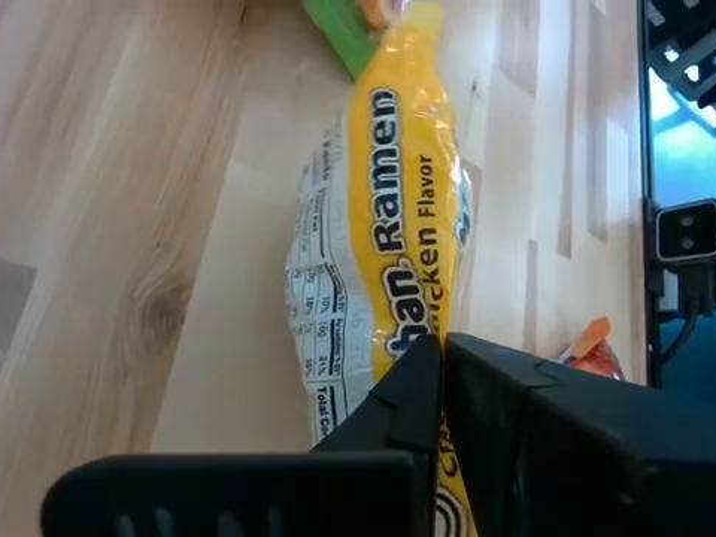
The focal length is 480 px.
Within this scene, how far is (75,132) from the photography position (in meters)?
0.159

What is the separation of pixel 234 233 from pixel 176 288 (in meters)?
0.030

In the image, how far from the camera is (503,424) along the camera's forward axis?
66 mm

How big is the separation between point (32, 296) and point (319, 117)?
0.128m

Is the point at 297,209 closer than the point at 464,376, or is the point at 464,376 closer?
the point at 464,376

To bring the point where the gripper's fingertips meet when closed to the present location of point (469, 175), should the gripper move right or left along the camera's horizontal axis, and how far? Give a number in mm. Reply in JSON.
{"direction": "right", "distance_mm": 43}

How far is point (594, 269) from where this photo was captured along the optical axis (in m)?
0.323

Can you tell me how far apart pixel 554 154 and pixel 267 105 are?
0.678 ft

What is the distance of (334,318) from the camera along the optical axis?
4.62 inches

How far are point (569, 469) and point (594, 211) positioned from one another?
332mm

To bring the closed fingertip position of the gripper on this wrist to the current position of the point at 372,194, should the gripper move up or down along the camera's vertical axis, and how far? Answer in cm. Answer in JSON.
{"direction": "up", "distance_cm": 3.8}

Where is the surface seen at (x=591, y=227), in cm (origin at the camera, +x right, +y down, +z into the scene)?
(16.6, -2.9, 33.0)

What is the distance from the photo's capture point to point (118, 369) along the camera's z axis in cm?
15.3

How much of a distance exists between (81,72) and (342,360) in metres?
0.131

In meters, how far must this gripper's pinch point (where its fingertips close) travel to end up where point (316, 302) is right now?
0.034

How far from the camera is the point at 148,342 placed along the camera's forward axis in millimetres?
159

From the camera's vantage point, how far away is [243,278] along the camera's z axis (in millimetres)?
181

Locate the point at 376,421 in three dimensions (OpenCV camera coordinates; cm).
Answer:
(0.3, 2.1, 6.5)

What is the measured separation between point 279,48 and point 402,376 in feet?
0.577

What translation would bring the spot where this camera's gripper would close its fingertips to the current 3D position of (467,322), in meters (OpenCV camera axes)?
(0.037, 0.008, 0.134)

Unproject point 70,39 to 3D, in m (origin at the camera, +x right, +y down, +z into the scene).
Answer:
(-0.093, -0.075, 0.164)

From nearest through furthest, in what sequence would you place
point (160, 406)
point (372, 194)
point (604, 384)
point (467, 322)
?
point (604, 384), point (372, 194), point (160, 406), point (467, 322)

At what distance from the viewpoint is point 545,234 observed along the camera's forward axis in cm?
29.6

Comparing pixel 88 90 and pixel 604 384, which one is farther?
pixel 88 90

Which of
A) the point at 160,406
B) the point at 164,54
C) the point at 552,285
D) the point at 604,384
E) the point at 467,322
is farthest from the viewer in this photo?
the point at 552,285

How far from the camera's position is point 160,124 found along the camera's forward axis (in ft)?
0.575

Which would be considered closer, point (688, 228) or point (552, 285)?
point (552, 285)
